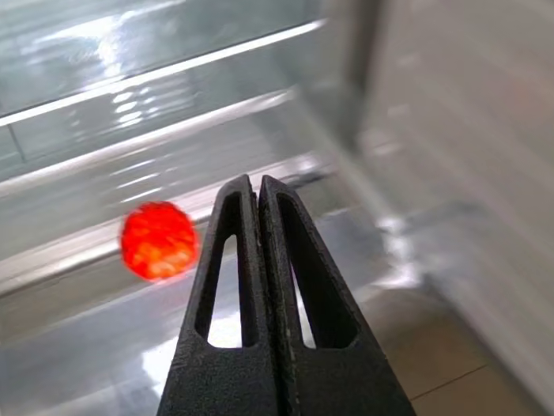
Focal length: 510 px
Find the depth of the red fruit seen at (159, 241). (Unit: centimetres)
51.5 cm
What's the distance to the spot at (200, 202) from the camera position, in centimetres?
61.4 cm
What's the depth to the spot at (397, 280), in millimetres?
549 mm
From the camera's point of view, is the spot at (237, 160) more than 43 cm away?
yes
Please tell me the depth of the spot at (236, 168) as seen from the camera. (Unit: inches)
24.3 in
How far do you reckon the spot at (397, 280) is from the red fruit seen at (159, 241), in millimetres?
249 mm
